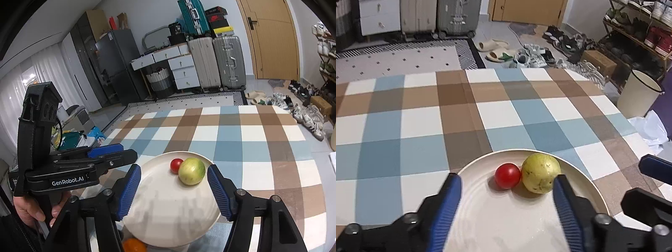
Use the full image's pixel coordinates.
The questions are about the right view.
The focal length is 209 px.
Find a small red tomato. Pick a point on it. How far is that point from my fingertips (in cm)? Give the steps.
Where the fingertips would meet: at (506, 177), depth ≈ 13.1 cm
Small red tomato: at (507, 176), depth ≈ 23.2 cm
Forward = object depth - fingertip depth = 23.2 - 13.1 = 10.1 cm
Right of the fingertips ≈ 0.2 cm
Down from the fingertips ≈ 2.5 cm
Straight-line distance = √(forward² + right² + down²) = √(10.1² + 0.2² + 2.5²) = 10.4 cm
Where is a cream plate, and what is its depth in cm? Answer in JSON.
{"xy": [584, 183], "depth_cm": 25.1}
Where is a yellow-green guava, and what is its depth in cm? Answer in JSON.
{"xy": [541, 173], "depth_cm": 22.0}
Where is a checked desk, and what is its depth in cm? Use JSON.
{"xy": [384, 128], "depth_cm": 28.2}
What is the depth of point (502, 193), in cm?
24.2
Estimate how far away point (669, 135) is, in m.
1.105
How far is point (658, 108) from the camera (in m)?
1.108
